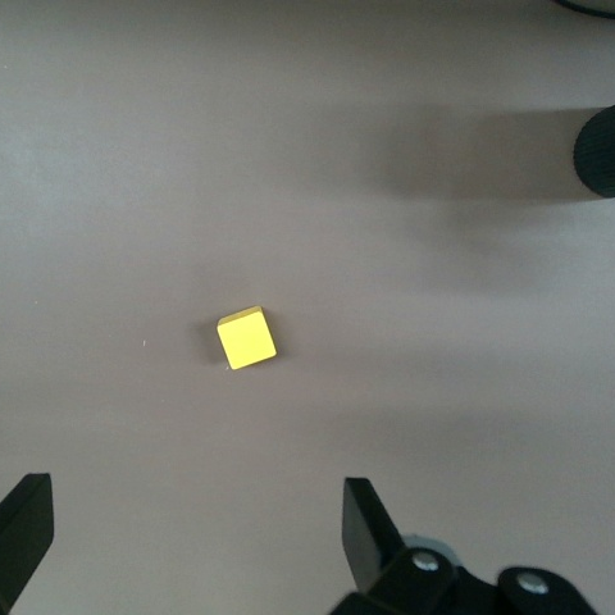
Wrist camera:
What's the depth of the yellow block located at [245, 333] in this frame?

Depth: 0.509 m.

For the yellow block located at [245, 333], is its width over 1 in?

Yes.

